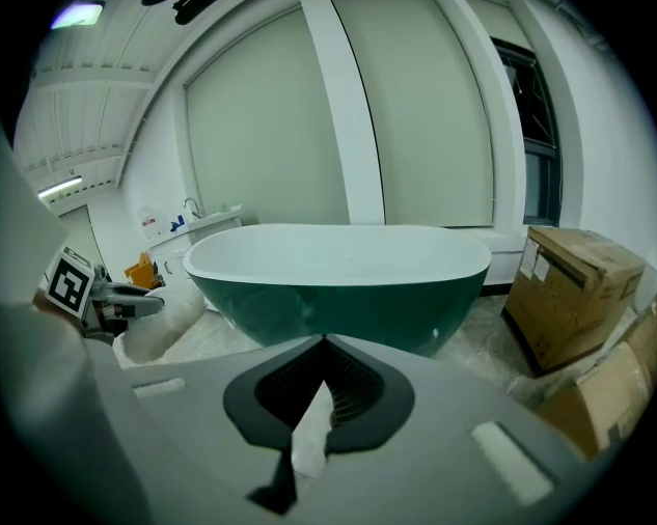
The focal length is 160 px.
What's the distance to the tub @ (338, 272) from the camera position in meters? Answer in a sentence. It's about 0.936 meters away.
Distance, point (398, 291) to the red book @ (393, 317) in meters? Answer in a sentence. I'd need a view that shows the red book, and this one doesn't.
